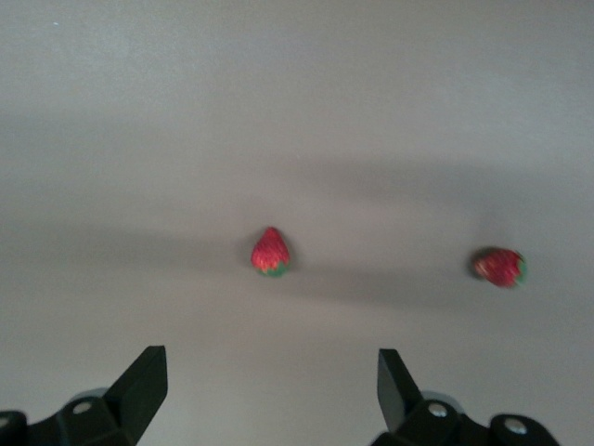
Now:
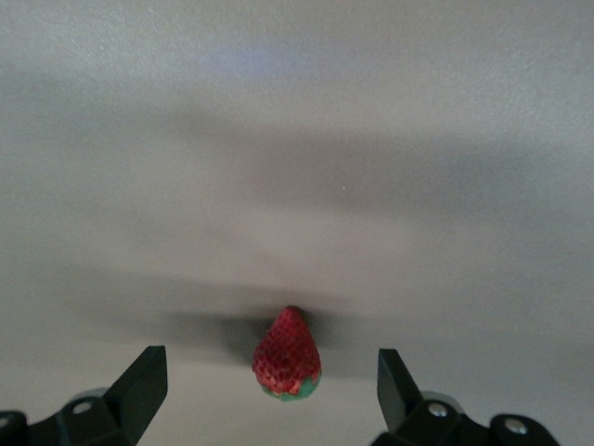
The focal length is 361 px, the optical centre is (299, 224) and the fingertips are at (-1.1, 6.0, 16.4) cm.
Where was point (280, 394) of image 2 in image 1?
[266, 270]
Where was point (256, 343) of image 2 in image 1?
[251, 251]
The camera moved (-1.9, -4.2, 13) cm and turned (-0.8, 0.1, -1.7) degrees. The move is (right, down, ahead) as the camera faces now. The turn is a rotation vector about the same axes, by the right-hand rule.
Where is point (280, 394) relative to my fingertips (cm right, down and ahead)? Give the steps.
Match in image 1: (266, 270)
Lens distortion: small
With the camera's turn undone = (266, 270) rotated by (0.8, -0.1, 1.7) degrees = (264, 264)
Shift in y = 264 - 394 = -130 px
Pixels from centre = 264 - 224 = 40 px
Depth = (focal length * move down - pixels from centre * move ahead) / shift = (361 * (-4.2) - 40 * 13) / (-130) = (-1516.2 - 520) / (-130) = -2036.2 / (-130) = 15.7 cm
Right of the camera = (x - centre x) * depth / focal length = (280 - 299) * 15.7 / 361 = -0.8 cm
Down from the camera = (y - centre y) * depth / focal length = (394 - 224) * 15.7 / 361 = 7.4 cm
From the fingertips = (right, down, depth) - fingertips = (-0.8, 7.4, 15.7) - (-1.1, 6.0, 16.4) = (0.3, 1.4, -0.7) cm
Between the fingers? maybe
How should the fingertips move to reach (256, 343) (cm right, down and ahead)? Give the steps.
Match in image 1: (251, 251)
Lens distortion: small
With the camera's turn undone = (251, 251) rotated by (0.8, -0.1, 1.7) degrees = (250, 244)
Shift in y = 244 - 343 = -99 px
Pixels from centre = 244 - 224 = 20 px
Depth = (focal length * move down - pixels from centre * move ahead) / shift = (361 * (-4.2) - 20 * 13) / (-99) = (-1516.2 - 260) / (-99) = -1776.2 / (-99) = 17.9 cm
Right of the camera = (x - centre x) * depth / focal length = (256 - 299) * 17.9 / 361 = -2.1 cm
Down from the camera = (y - centre y) * depth / focal length = (343 - 224) * 17.9 / 361 = 5.9 cm
From the fingertips = (right, down, depth) - fingertips = (-2.1, 5.9, 17.9) - (-1.1, 6.0, 16.4) = (-1.0, -0.1, 1.5) cm
Between the fingers? no
